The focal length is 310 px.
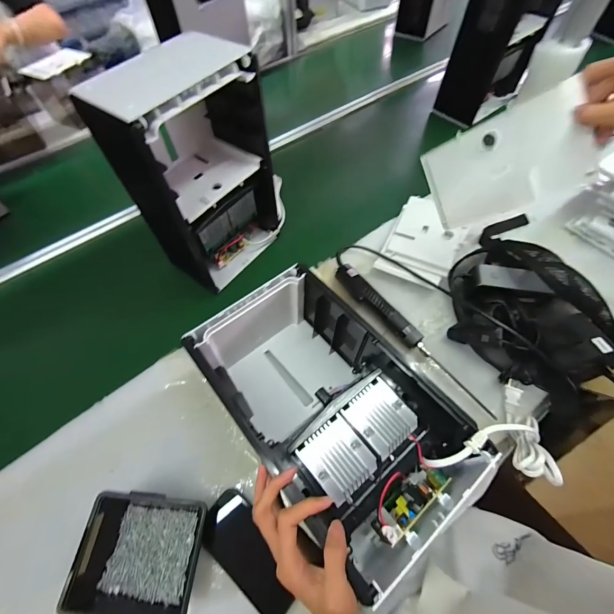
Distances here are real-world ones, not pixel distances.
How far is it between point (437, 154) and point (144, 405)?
622 millimetres

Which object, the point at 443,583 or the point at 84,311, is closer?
the point at 443,583

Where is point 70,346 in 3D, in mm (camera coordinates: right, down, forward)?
(-874, 144, 1095)

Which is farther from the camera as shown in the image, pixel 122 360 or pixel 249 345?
pixel 122 360

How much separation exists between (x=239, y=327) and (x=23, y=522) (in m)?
0.406

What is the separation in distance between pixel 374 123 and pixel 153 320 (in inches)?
49.07

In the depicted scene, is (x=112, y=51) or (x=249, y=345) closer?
(x=249, y=345)

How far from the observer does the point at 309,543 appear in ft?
0.995

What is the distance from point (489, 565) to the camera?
443 millimetres

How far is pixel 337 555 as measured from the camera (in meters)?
0.270

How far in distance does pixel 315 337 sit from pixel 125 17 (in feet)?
4.370

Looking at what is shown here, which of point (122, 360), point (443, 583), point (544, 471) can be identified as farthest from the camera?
point (122, 360)

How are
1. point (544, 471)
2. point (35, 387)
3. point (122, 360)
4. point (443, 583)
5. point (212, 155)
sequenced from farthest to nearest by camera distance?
point (122, 360)
point (35, 387)
point (212, 155)
point (443, 583)
point (544, 471)

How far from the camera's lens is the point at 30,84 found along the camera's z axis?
1.012 metres

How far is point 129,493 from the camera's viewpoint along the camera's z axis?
1.248ft

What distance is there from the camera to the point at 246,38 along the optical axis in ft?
2.931

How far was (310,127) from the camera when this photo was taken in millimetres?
996

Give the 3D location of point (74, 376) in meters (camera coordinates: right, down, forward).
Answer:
(-0.901, 0.271, 1.150)

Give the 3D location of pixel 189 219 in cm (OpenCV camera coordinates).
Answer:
(-18.8, -13.7, 48.2)

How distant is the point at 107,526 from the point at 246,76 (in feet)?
2.036

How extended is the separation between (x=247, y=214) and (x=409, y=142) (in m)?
0.670

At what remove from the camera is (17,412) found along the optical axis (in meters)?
0.978

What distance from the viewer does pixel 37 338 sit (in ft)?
3.148
